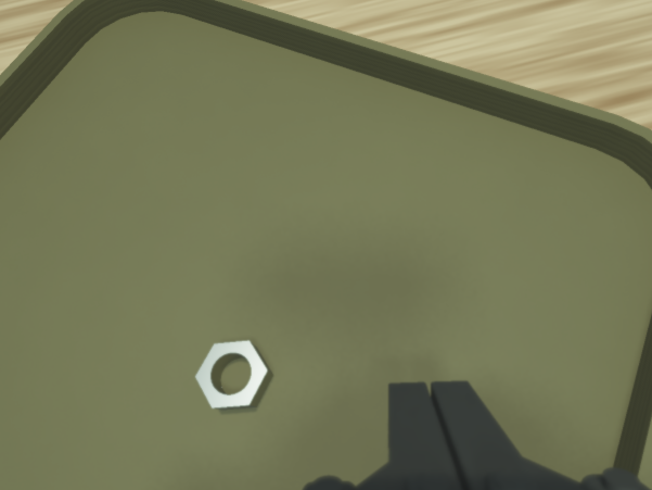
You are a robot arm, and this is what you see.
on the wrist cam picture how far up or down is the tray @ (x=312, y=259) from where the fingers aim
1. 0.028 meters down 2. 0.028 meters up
2
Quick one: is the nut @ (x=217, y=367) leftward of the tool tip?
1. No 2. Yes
2
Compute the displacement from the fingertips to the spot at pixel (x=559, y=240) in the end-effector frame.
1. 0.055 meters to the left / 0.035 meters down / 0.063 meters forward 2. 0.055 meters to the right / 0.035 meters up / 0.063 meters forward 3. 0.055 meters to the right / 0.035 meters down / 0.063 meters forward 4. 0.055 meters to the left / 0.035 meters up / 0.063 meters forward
2
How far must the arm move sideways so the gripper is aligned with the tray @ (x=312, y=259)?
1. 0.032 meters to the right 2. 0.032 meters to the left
2
